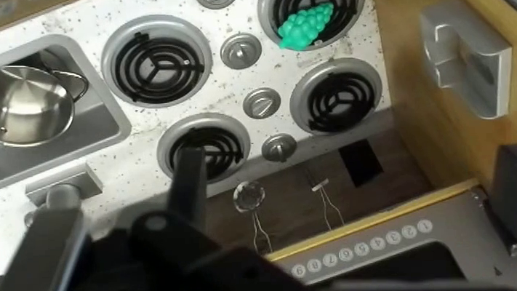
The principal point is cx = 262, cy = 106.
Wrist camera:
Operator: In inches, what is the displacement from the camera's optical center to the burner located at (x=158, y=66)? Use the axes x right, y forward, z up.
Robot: (-4.8, 25.7, 1.8)
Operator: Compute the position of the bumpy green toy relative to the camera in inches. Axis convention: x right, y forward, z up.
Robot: (2.2, 24.0, 3.7)
